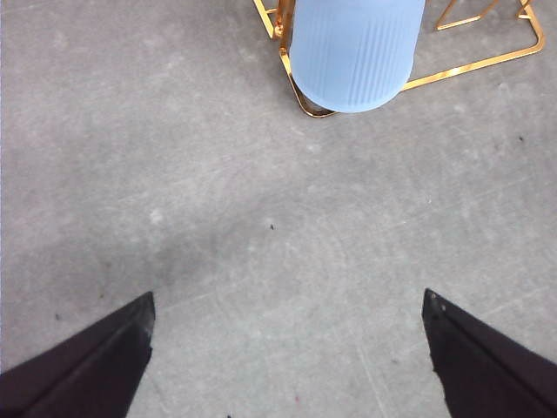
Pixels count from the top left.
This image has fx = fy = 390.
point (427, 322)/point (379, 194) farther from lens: point (379, 194)
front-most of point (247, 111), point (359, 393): point (359, 393)
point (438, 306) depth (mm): 115
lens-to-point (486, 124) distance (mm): 327
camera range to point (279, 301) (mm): 270
